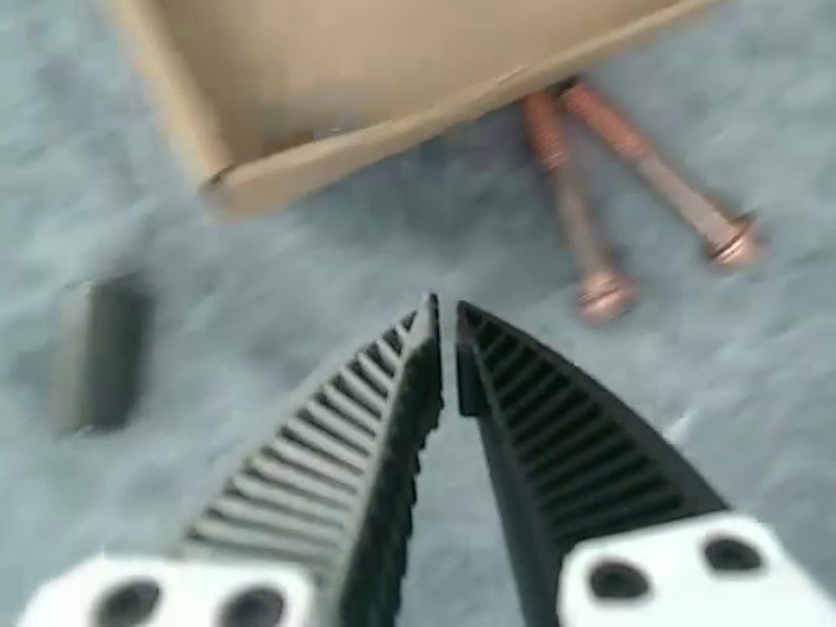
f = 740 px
**To get the bolts at [570, 221] sliding away from the loose black sleeve at [100, 351], which side of it do I hit, right or left, camera view? Format: JSON**
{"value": "left"}

**Splitting the image down the middle, would the right piece hold less or more of the loose black sleeve at [100, 351] than the left piece? Format: JSON**
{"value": "less"}

**If you slide a card upward over the picture from the bottom, which of the bolts at [570, 221] or the loose black sleeve at [100, 351] disappears sooner? Format: JSON**
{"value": "the loose black sleeve"}

